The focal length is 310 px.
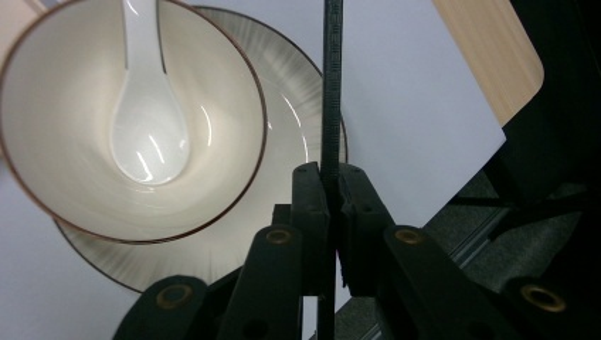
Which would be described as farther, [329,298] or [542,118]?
[542,118]

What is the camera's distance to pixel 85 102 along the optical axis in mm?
162

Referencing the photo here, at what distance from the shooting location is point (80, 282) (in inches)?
7.90

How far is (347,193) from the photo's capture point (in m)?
0.09

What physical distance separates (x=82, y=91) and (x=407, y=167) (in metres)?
0.23

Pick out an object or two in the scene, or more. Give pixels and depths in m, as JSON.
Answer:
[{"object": "white bowl", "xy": [70, 163], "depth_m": 0.157}, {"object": "chopstick", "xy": [330, 85], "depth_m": 0.084}]

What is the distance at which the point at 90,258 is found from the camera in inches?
6.88

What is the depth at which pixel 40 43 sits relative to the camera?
133 millimetres

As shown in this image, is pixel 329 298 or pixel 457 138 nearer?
pixel 329 298

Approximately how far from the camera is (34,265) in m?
0.19

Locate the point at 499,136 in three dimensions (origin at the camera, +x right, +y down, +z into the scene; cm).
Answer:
(18.1, -3.0, 27.7)

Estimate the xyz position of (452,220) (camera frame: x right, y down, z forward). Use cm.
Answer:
(52.7, 17.5, 105.8)

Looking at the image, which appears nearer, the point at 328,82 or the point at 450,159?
the point at 328,82

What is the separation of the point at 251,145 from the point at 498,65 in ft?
0.85

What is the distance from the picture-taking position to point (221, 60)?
0.528 feet

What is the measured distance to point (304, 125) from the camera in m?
0.22

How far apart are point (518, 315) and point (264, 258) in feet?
0.15

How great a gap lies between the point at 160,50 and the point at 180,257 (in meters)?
0.12
